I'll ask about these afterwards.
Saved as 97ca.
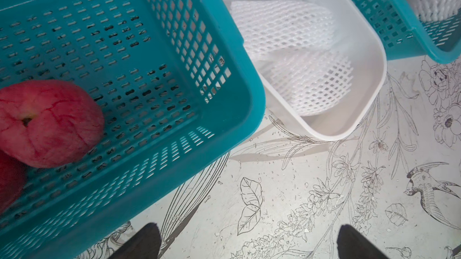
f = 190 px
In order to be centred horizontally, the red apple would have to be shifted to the right.
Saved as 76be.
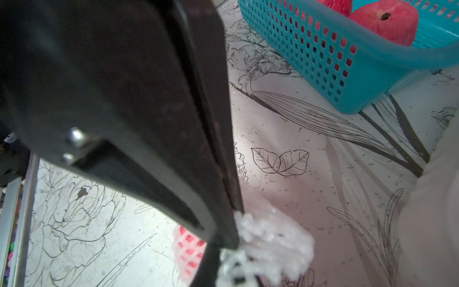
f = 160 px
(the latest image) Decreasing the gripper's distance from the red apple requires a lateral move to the right.
